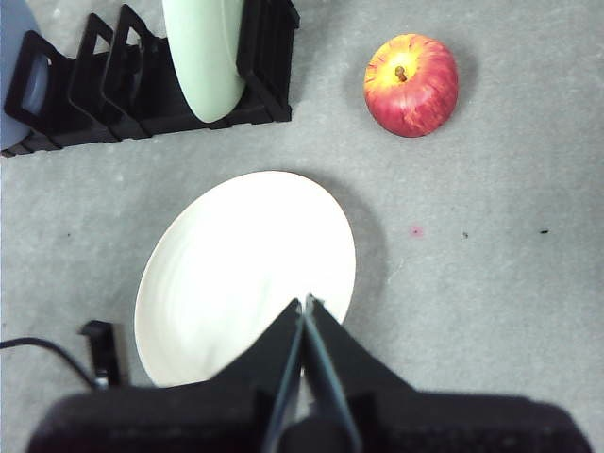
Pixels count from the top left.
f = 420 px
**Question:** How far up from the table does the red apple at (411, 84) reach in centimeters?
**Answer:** 6.6

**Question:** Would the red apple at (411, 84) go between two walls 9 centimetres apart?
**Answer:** yep

